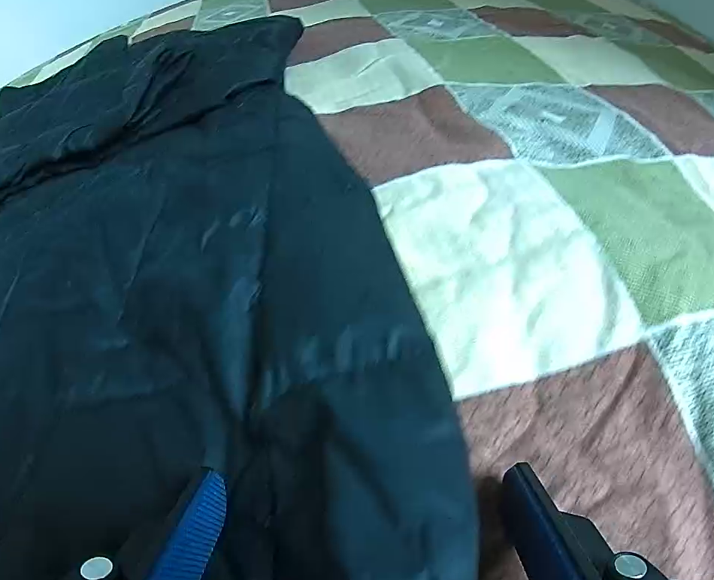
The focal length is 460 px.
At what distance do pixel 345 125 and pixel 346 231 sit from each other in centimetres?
10.3

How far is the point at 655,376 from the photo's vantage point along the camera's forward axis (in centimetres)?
11.7

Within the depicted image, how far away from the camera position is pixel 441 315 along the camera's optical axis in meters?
0.14

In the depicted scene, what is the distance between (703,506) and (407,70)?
11.76 inches

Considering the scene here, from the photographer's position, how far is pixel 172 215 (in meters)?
0.19

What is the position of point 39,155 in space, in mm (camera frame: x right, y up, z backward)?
(-218, 102, -254)

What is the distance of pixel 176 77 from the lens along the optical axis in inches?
11.47

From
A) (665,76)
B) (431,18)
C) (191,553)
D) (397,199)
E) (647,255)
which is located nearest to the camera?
(191,553)

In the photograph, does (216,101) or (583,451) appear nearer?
(583,451)

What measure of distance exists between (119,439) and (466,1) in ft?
1.68

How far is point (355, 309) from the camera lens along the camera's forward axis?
14.5 cm

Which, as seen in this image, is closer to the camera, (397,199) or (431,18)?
(397,199)

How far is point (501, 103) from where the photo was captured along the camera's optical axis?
0.25m

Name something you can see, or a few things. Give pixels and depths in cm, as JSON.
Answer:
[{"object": "jacket", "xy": [95, 320], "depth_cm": 16.1}]

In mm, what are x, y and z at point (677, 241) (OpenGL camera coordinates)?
(128, 24, -153)

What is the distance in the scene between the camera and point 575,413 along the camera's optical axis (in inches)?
4.52

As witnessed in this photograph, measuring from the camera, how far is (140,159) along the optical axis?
0.763 feet

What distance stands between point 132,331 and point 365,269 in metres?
0.09
